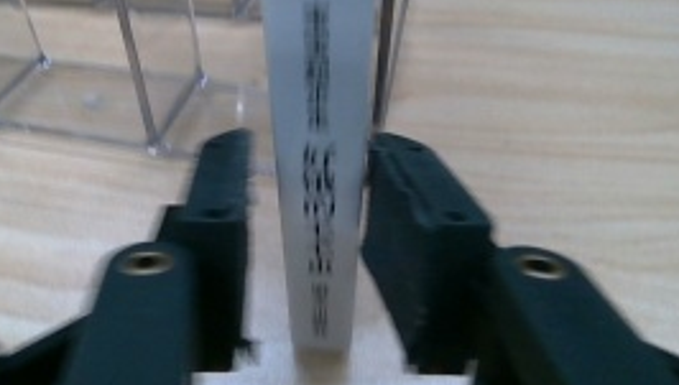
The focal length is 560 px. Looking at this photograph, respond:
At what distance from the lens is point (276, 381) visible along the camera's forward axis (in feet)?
0.49

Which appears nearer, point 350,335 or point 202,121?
point 350,335

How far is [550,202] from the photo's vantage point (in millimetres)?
194

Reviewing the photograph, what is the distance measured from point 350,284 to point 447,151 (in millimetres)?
104

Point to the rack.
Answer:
(42, 19)

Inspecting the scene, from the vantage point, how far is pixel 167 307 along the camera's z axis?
0.204 feet

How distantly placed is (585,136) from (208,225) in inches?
7.05

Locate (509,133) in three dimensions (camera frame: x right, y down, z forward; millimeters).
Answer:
(62, -22, 217)

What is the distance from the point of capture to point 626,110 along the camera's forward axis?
226 millimetres

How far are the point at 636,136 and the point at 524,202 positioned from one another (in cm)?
5.7

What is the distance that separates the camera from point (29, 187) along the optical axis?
0.633ft

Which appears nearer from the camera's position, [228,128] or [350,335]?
[350,335]

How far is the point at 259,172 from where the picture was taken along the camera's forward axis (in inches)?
7.90

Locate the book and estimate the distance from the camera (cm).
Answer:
(315, 95), 8.4 cm

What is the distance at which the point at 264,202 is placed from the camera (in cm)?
19.2

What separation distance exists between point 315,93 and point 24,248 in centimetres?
14.1

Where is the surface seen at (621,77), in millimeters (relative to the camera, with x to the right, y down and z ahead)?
(114, -47, 241)

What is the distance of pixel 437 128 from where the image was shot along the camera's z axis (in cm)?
21.8

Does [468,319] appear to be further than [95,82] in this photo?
No
